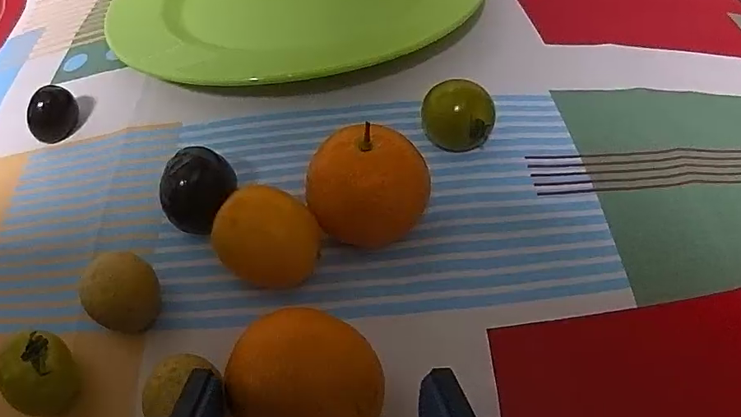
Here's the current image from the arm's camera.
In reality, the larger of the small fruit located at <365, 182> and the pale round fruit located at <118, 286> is the small fruit.
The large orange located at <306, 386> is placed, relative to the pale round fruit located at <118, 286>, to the right in this shot.
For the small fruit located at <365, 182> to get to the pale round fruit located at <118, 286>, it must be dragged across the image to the left.
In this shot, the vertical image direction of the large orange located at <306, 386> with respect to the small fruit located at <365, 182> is down.
